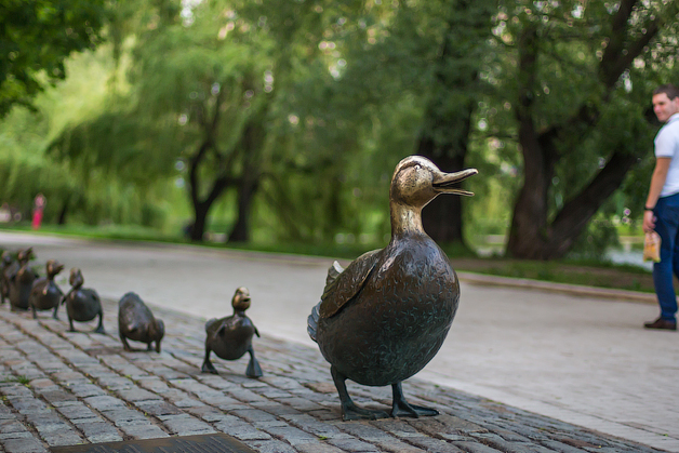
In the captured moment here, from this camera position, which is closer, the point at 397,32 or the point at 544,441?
the point at 544,441

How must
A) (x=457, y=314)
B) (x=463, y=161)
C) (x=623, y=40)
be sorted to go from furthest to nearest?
(x=463, y=161)
(x=623, y=40)
(x=457, y=314)

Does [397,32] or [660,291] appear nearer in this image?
[660,291]

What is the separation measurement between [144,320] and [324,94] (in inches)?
534

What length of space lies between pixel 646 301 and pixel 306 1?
36.9 ft

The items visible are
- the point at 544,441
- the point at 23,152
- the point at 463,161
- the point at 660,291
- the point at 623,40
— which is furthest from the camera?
the point at 23,152

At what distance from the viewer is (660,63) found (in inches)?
639

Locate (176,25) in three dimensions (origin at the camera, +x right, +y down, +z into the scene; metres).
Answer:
(-4.89, -6.05, 27.12)

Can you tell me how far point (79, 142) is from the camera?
91.9 ft

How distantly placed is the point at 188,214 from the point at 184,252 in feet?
62.8

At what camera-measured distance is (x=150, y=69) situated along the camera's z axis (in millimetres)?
26485

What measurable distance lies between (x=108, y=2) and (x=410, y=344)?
71.3ft

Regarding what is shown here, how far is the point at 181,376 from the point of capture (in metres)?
6.53

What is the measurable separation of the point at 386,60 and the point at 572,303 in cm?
768

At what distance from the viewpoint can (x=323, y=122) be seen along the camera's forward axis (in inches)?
853

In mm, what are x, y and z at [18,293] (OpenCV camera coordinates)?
(-3460, 723, 9805)

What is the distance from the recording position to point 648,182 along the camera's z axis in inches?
705

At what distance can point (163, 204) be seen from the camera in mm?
40404

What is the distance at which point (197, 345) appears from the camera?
8.18m

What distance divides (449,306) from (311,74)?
16747 mm

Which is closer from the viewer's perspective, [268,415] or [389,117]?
[268,415]

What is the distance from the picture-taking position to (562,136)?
61.6 ft

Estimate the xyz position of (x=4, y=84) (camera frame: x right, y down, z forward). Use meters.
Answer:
(-9.35, -3.96, 25.25)
